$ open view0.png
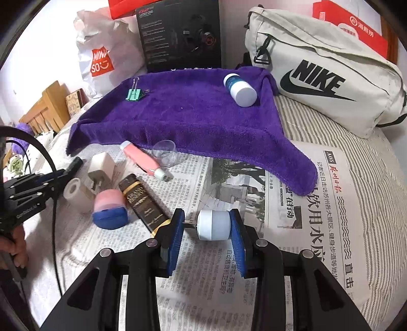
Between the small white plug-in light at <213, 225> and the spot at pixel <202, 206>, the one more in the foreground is the small white plug-in light at <213, 225>.
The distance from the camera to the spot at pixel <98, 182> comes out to 0.156 meters.
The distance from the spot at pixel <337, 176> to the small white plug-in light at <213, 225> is 0.152 meters.
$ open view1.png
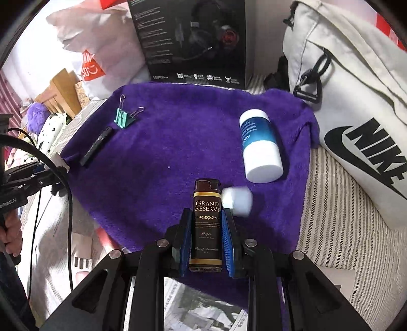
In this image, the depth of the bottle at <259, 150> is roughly 0.132 meters.
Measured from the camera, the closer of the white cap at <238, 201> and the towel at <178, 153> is the white cap.
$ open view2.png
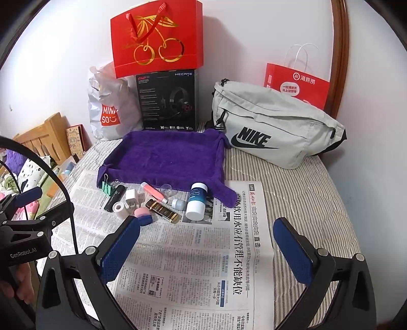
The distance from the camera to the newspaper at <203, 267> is 0.233 meters.
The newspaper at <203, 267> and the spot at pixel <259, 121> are 0.377 meters apart.
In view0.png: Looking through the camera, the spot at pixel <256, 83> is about 0.248 meters away.
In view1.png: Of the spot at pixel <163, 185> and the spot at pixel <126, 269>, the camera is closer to the spot at pixel <126, 269>.
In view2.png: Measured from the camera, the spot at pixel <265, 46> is 0.402 meters away.
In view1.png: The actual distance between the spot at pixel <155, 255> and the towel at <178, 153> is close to 0.133 meters.
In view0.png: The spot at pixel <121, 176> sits 0.167 meters from the camera.
